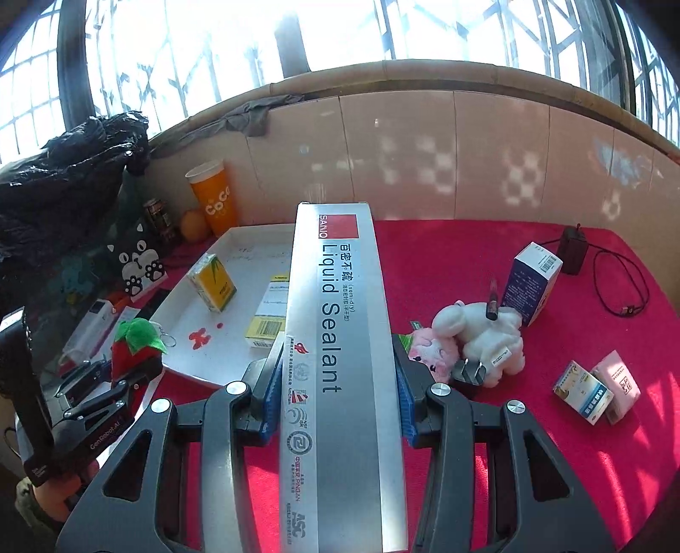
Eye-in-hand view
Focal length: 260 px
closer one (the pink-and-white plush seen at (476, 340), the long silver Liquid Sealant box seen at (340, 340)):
long silver Liquid Sealant box
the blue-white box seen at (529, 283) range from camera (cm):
23
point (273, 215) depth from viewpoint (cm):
56
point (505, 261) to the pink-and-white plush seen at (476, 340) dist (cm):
21
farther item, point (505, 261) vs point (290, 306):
point (505, 261)
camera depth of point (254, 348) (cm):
31
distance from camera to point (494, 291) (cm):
28
